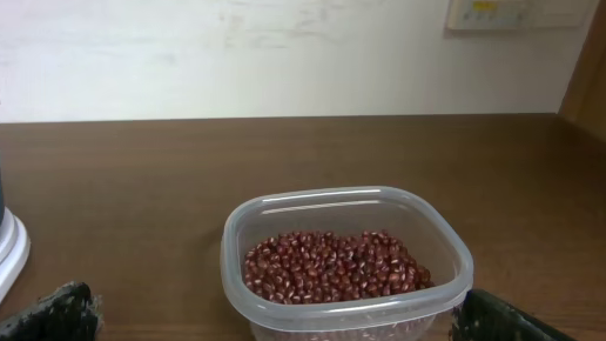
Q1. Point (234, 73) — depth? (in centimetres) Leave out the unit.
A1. 58

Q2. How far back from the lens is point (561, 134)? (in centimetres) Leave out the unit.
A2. 62

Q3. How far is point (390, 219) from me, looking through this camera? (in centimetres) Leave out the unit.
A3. 32

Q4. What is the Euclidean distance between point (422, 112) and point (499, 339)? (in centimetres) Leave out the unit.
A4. 62

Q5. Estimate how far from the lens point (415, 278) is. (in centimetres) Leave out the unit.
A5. 28

